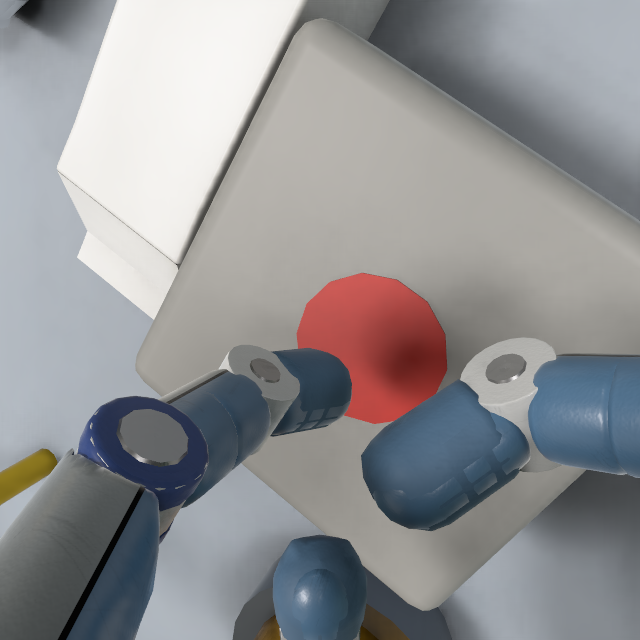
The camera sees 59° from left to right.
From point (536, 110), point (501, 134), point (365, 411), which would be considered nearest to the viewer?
point (501, 134)

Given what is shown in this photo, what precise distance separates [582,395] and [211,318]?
11.9 cm

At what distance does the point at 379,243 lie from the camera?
0.149 meters

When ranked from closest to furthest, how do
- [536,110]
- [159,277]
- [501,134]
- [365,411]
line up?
[501,134]
[365,411]
[536,110]
[159,277]

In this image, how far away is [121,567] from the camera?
0.064 m

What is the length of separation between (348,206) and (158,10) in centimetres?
8.8

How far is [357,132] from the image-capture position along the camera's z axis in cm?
14.4

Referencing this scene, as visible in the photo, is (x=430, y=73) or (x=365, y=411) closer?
(x=365, y=411)

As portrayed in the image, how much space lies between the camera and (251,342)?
17.2cm

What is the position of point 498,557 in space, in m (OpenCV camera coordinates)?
(0.077, 0.102, 0.243)

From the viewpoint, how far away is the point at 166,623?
33.5 centimetres

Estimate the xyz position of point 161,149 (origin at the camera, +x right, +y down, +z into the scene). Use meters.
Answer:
(-0.052, -0.055, 0.184)

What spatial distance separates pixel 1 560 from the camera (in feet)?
0.197

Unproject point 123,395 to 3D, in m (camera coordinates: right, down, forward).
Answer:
(-0.104, 0.040, 0.300)

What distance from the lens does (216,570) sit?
0.308 metres

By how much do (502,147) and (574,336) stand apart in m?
0.049

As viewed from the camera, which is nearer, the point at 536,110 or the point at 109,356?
the point at 536,110

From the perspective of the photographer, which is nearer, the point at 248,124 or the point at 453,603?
the point at 248,124

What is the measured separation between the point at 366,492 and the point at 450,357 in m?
0.051

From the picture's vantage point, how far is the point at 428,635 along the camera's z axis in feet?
0.790

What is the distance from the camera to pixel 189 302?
17.7 cm

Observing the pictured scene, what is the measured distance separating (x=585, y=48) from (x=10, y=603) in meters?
0.209

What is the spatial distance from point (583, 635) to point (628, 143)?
7.77 inches
